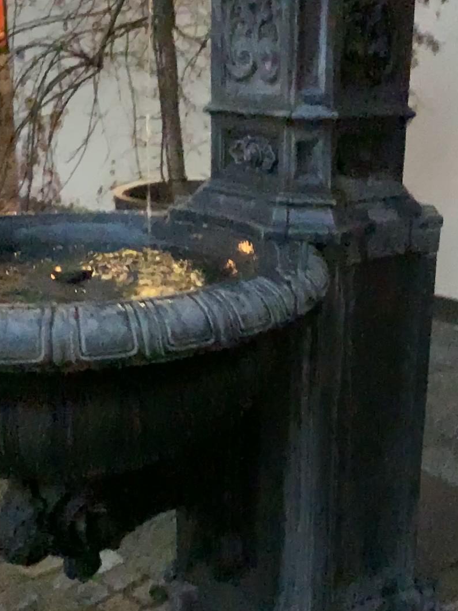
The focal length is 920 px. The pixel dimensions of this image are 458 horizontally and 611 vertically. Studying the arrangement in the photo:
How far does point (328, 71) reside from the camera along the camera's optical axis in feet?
4.09

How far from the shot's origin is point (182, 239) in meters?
1.35

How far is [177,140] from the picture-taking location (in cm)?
259

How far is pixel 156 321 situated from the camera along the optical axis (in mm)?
917

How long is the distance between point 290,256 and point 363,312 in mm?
271

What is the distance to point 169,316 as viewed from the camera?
925mm

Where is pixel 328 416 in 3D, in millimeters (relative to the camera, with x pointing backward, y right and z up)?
(-1372, 151, -167)

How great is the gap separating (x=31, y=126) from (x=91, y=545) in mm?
1733

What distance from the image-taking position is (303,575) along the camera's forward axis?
1401mm

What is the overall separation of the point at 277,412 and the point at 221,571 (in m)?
0.36

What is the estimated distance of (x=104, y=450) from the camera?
3.28 feet

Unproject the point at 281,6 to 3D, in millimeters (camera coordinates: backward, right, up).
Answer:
(-1250, 71, 402)

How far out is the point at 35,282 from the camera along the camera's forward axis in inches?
53.1

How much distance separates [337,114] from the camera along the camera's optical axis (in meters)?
1.27

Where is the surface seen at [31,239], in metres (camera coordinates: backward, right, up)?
(-1.39, -0.29, 0.10)
